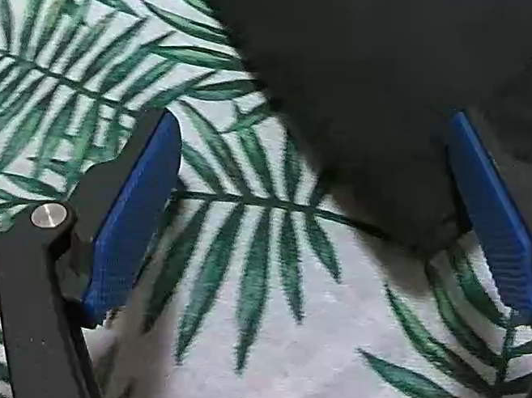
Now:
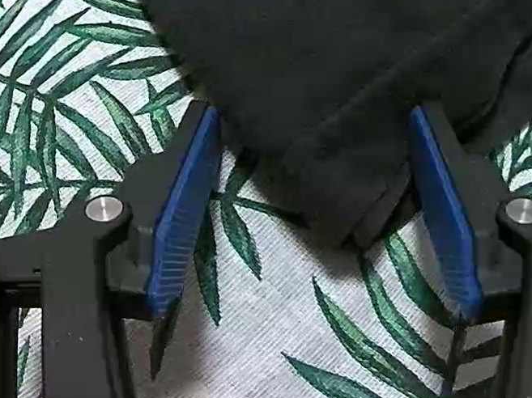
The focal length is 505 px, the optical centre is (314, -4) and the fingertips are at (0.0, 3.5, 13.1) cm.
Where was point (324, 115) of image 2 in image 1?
[399, 138]
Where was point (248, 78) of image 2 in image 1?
[330, 103]
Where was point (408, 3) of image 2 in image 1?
[472, 40]
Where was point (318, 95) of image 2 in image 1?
[393, 120]
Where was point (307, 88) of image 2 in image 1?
[383, 113]
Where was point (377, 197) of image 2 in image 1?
[443, 210]
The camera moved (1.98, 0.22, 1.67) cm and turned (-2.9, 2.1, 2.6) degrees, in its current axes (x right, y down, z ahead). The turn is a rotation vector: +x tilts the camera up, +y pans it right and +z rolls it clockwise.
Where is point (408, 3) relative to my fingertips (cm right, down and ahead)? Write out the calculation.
In image 1: (472, 40)
Lens distortion: too large to triangulate
Depth by eye ~ 13.4 cm
Right of the camera = (x - centre x) * depth / focal length = (408 - 314) * 13.4 / 505 = 2.5 cm
Down from the camera = (y - centre y) * depth / focal length = (3 - (-4)) * 13.4 / 505 = 0.2 cm
From the fingertips = (right, down, depth) - fingertips = (2.5, 0.2, 13.4) - (0.0, 3.5, 13.1) = (2.5, -3.3, 0.3) cm
Would the fingertips close on that exact spot? no
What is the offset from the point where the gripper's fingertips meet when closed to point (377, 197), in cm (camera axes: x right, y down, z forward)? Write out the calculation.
In image 1: (443, 210)
Lens distortion: too large to triangulate
Depth by eye ~ 11.3 cm
Right of the camera ~ 1.5 cm
Down from the camera ~ 4.8 cm
From the fingertips = (right, down, depth) - fingertips = (1.5, 4.8, 11.3) - (0.0, 3.5, 13.1) = (1.5, 1.3, -1.8) cm
Would the fingertips close on that exact spot? yes
